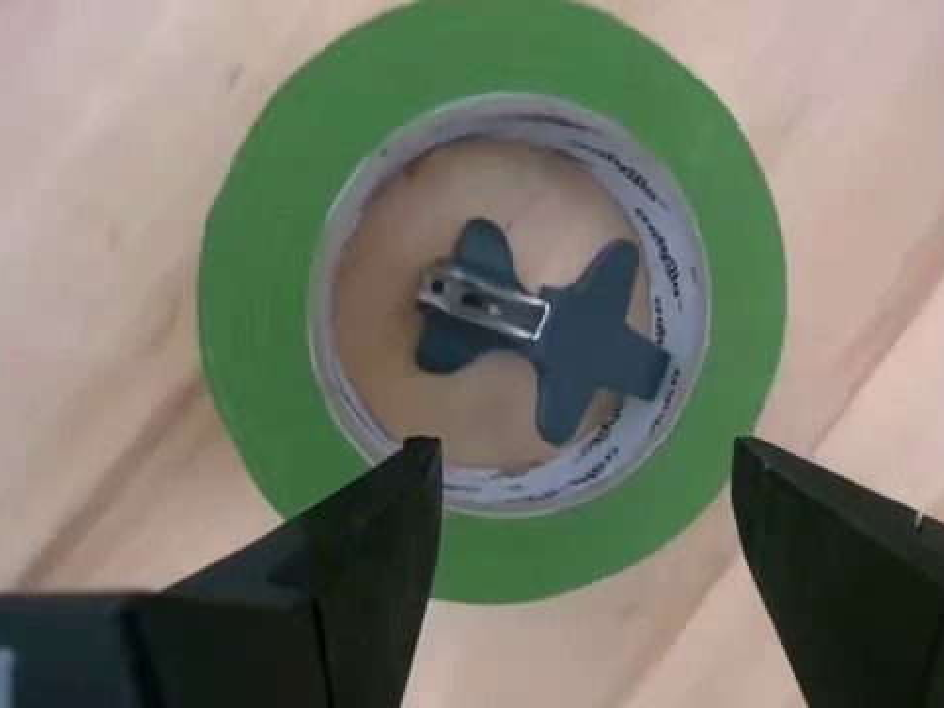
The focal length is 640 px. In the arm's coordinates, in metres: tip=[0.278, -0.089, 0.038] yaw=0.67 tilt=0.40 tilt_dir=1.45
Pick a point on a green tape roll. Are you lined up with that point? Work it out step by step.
Green tape roll: pixel (274, 256)
Spot straight below the gripper: (521, 425)
Error right in the image ≈ -0.052 m
Error up in the image ≈ 0.037 m
Image right, in the arm's axes = (cos(yaw), sin(yaw)) = (cos(0.67), sin(0.67)) = (0.784, 0.621)
Image up, in the arm's axes = (-sin(yaw), cos(yaw)) = (-0.621, 0.784)
Move = error right × image right + error up × image up = -0.052 × (0.784, 0.621) + 0.037 × (-0.621, 0.784) = (-0.064, -0.003) m
Target = tip + move = (0.278, -0.089) + (-0.064, -0.003) = (0.214, -0.092) m
Length of the move = √((-0.064)² + (-0.003)²) = 0.064 m
Lined up (within 0.02 m)? 0.064 ≥ 0.02, so no
